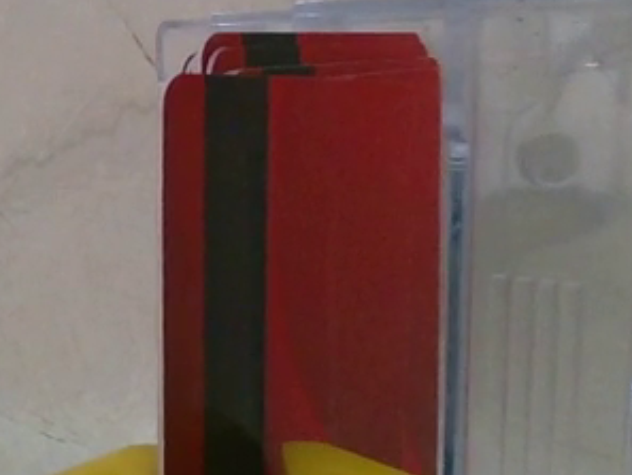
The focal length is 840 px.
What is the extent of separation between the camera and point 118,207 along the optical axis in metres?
0.21

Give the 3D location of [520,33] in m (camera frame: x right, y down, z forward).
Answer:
(0.040, -0.040, 0.168)

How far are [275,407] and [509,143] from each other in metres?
0.10

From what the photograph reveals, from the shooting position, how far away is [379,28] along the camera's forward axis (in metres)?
0.18

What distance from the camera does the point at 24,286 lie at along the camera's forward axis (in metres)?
0.23

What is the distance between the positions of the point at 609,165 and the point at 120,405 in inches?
5.46

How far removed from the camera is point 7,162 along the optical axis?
0.23 metres

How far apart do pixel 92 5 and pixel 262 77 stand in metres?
0.14

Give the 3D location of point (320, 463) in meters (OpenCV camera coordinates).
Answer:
(0.000, 0.022, 0.086)

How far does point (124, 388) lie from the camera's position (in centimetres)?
22.6

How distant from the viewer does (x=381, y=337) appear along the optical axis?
0.322 feet

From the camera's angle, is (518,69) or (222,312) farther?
(518,69)

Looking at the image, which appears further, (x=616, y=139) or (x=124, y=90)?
(x=124, y=90)

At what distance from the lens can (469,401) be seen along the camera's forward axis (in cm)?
18.5

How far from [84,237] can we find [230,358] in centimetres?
14.5

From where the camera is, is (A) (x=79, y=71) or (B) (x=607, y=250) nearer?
(B) (x=607, y=250)

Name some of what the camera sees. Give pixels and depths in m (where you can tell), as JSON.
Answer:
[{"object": "red card", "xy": [339, 275], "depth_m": 0.093}, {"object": "clear tray", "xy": [584, 299]}]

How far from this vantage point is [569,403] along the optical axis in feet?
0.59
